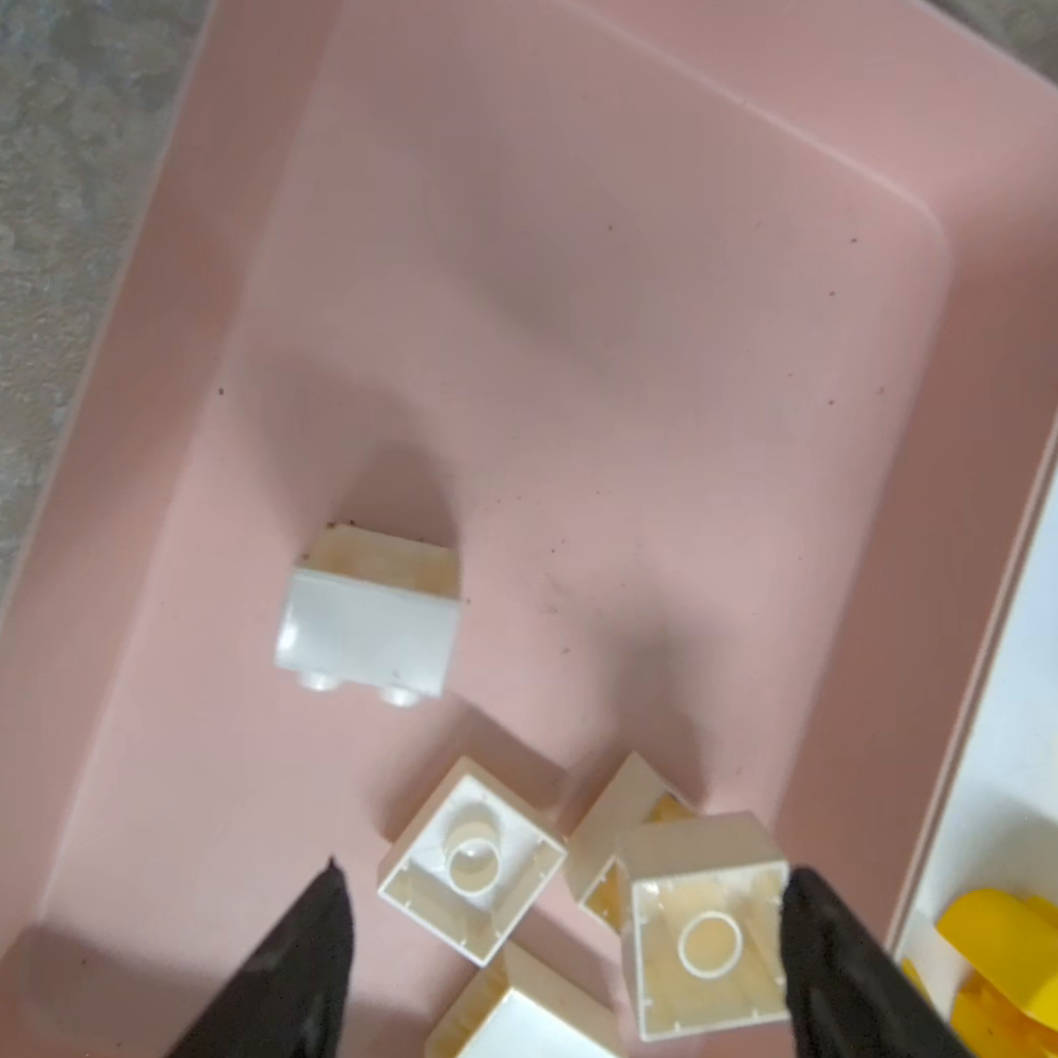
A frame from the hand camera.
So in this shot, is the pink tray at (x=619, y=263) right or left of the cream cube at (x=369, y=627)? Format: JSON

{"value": "right"}

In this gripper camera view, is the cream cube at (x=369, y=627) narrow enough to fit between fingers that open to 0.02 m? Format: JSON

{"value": false}

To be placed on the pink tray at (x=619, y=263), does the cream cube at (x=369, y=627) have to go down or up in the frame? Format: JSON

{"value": "up"}

